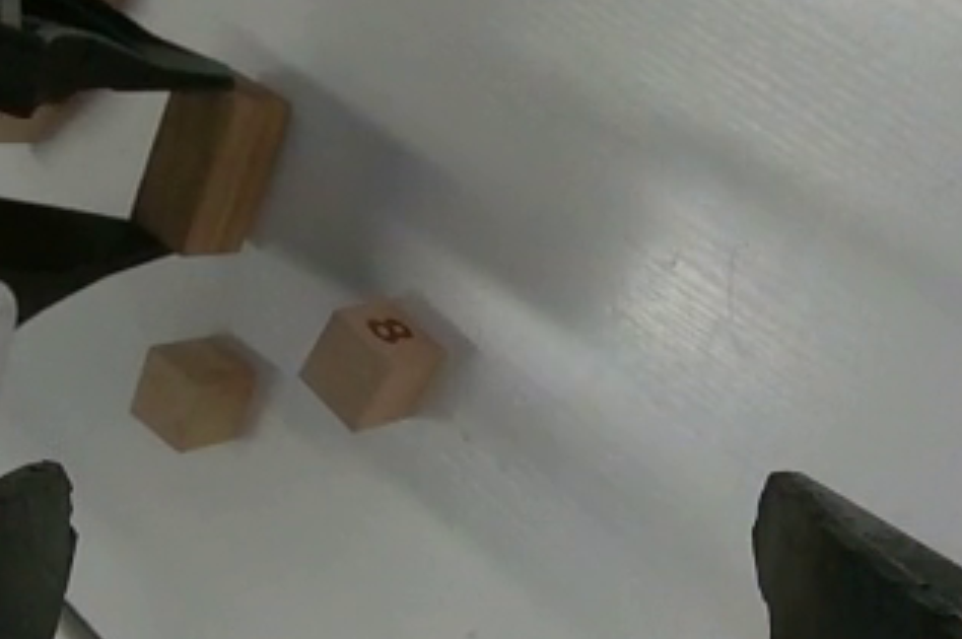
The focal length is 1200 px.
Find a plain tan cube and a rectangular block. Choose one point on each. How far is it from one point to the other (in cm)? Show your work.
Plain tan cube: at (372, 366), depth: about 38.3 cm
Rectangular block: at (217, 150), depth: about 40.5 cm
Gap across the image: about 9.0 cm
Depth gap = 40.5 - 38.3 = 2.2 cm
Total distance = sqrt(gap across the image^2 + depth gap^2) = sqrt(9.0^2 + 2.2^2) = 9.3 cm
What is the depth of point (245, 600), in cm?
47.1
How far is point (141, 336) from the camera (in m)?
0.485
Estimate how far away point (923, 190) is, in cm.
30.8
